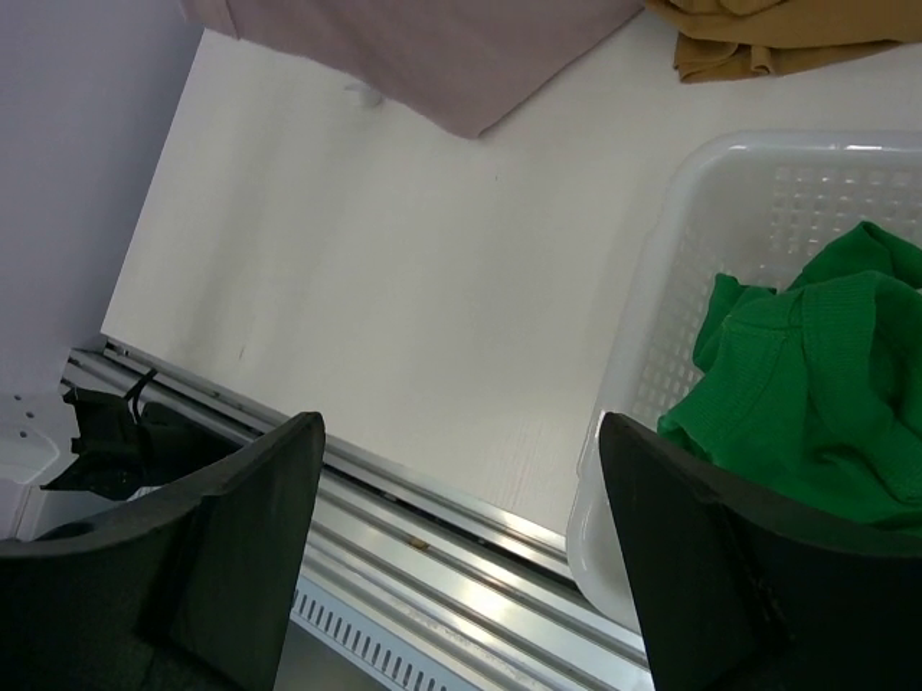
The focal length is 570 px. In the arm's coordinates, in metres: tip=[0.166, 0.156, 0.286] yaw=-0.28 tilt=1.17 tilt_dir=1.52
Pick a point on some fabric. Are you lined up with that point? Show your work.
Fabric: pixel (804, 406)
Going straight down, the gripper lands at: (661, 463)
Error right in the image ~ 0.084 m
Error up in the image ~ 0.016 m
Image right, in the arm's axes = (cos(yaw), sin(yaw)) = (cos(-0.28), sin(-0.28)) = (0.961, -0.276)
Image up, in the arm's axes = (-sin(yaw), cos(yaw)) = (0.276, 0.961)
Move = error right * image right + error up * image up = 0.084 * (0.961, -0.276) + 0.016 * (0.276, 0.961) = (0.085, -0.008) m
New position = tip + move = (0.166, 0.156) + (0.085, -0.008) = (0.251, 0.148) m
Distance to move = sqrt(0.085**2 + (-0.008)**2) = 0.085 m
Lined up (within 0.02 m)? 0.085 >= 0.02, so no
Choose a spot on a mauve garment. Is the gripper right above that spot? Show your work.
Mauve garment: pixel (463, 61)
Going straight down, the gripper lands at: (661, 463)
Error right in the image ~ -0.118 m
Error up in the image ~ 0.330 m
Image right, in the arm's axes = (cos(yaw), sin(yaw)) = (cos(-0.28), sin(-0.28)) = (0.961, -0.276)
Image up, in the arm's axes = (-sin(yaw), cos(yaw)) = (0.276, 0.961)
Move = error right * image right + error up * image up = -0.118 * (0.961, -0.276) + 0.330 * (0.276, 0.961) = (-0.022, 0.350) m
New position = tip + move = (0.166, 0.156) + (-0.022, 0.350) = (0.144, 0.506) m
Distance to move = sqrt((-0.022)**2 + 0.350**2) = 0.351 m
Lined up (within 0.02 m)? 0.351 >= 0.02, so no
